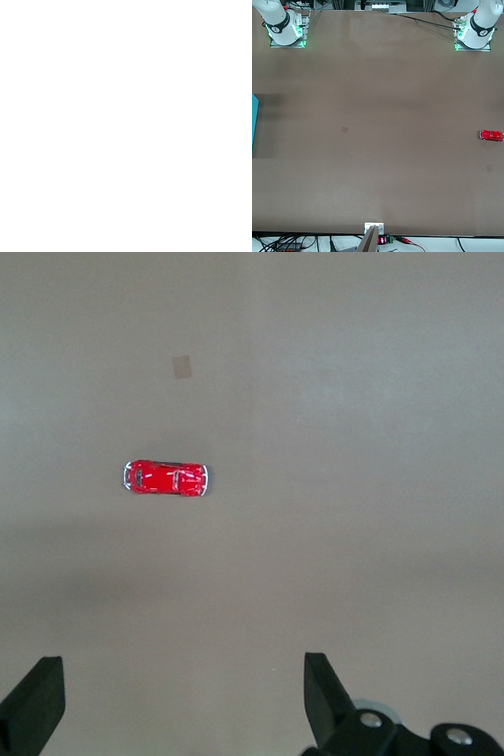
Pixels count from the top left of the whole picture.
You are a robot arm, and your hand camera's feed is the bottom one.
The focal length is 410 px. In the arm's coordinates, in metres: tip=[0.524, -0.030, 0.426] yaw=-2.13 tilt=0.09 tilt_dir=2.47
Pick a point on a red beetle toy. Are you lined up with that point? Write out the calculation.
Red beetle toy: pixel (166, 477)
Where the gripper would land: (207, 499)
Offset right in the picture ≈ -0.055 m
Offset up in the picture ≈ 0.037 m
Picture right, in the arm's axes = (cos(yaw), sin(yaw)) = (cos(-2.13), sin(-2.13)) = (-0.531, -0.848)
Picture up, in the arm's axes = (-sin(yaw), cos(yaw)) = (0.848, -0.531)
Move = offset right × picture right + offset up × picture up = -0.055 × (-0.531, -0.848) + 0.037 × (0.848, -0.531) = (0.061, 0.027) m
New position = tip + move = (0.524, -0.030) + (0.061, 0.027) = (0.585, -0.003) m
Length of the move = √(0.061² + 0.027²) = 0.067 m
Lined up (within 0.02 m)? 0.067 ≥ 0.02, so no
